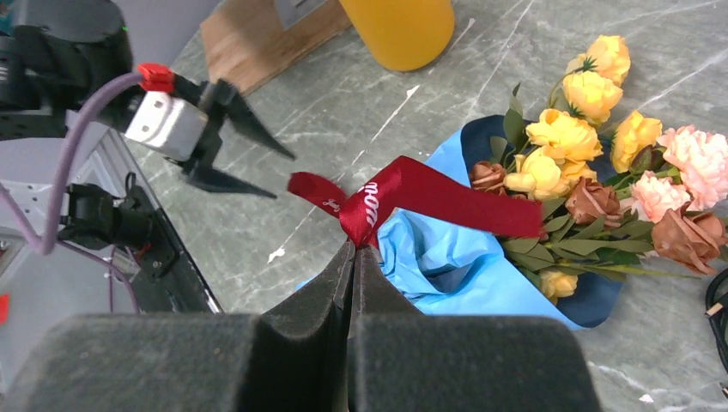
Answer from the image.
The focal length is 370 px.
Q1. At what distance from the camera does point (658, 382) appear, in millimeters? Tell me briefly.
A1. In this image, the depth of point (658, 382) is roughly 328 millimeters.

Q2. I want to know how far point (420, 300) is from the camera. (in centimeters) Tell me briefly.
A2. From the lens, point (420, 300) is about 37.5 centimeters away.

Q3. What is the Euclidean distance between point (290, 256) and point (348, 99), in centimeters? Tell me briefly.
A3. The distance separating point (290, 256) and point (348, 99) is roughly 24.3 centimeters.

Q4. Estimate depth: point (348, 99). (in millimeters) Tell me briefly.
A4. Along the camera's viewing axis, point (348, 99) is 549 millimeters out.

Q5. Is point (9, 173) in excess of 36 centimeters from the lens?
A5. yes

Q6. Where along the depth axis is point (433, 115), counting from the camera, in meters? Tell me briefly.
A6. From the lens, point (433, 115) is about 0.485 meters away.

